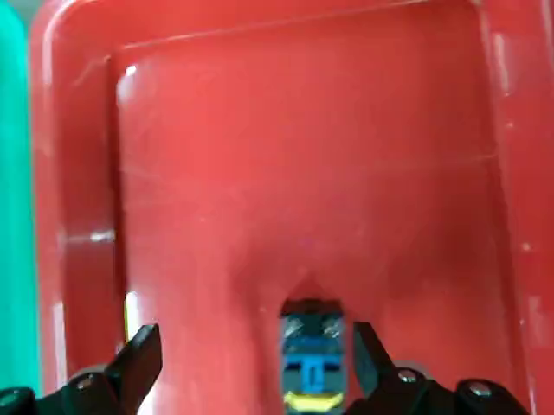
| lens-to-green tray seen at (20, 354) distance | 7 inches |
| L/R of the green tray w.r.t. gripper | Left |
| up-down alignment to the green tray, tool frame | Down 1 inch |
